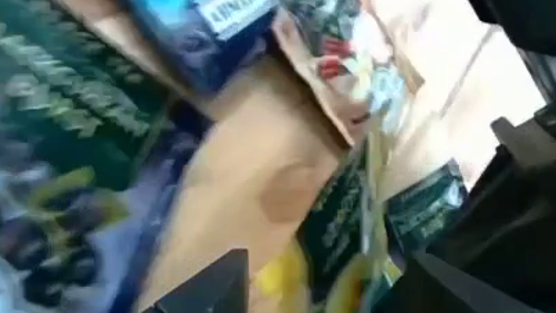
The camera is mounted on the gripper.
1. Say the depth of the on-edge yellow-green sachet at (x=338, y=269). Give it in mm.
130 mm.
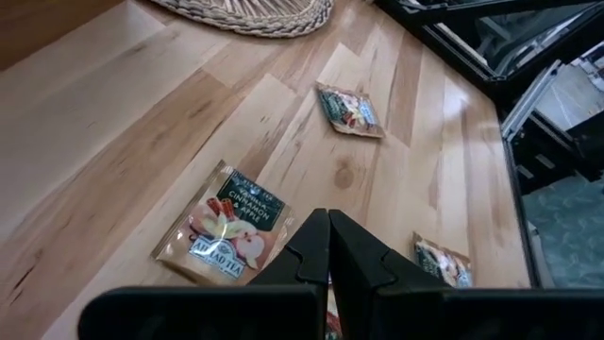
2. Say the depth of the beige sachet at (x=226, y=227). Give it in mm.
192 mm.
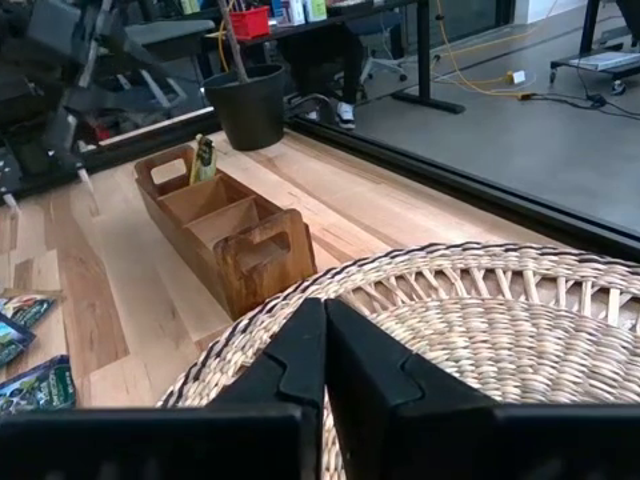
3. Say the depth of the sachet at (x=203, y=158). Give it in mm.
464 mm.
